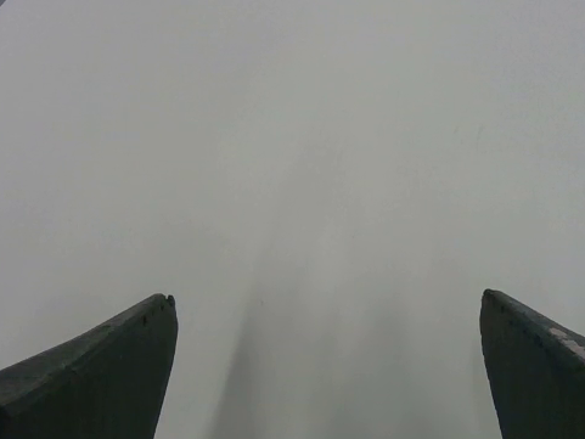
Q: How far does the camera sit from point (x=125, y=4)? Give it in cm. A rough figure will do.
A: 33 cm
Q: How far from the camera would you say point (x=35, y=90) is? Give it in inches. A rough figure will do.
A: 11 in
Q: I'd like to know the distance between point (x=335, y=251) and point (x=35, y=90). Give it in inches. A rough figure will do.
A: 7 in
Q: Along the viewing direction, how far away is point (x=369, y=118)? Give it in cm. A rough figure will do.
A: 27 cm
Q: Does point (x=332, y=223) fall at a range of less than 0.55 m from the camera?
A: yep
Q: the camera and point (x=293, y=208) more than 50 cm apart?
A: nope
